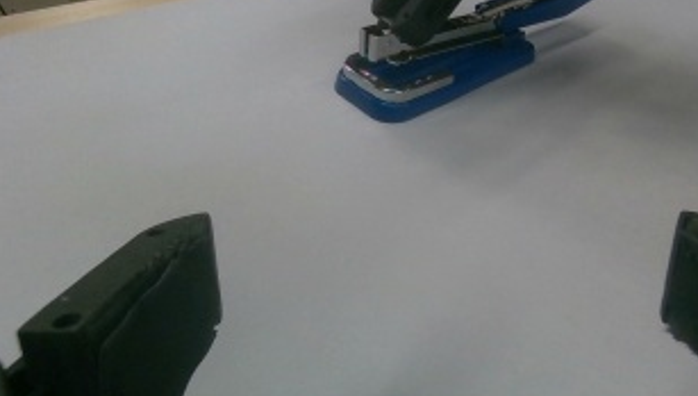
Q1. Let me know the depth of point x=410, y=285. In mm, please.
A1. The depth is 185 mm.

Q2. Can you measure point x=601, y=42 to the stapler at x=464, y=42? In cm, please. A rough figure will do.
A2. Estimated: 13 cm.

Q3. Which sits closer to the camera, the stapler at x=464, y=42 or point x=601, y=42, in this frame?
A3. Looks like the stapler at x=464, y=42.

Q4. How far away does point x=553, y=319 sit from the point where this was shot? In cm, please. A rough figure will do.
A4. The camera is 17 cm from point x=553, y=319.

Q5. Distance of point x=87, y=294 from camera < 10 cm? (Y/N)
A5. Y

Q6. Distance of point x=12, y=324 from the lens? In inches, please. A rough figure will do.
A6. Maybe 7 in.

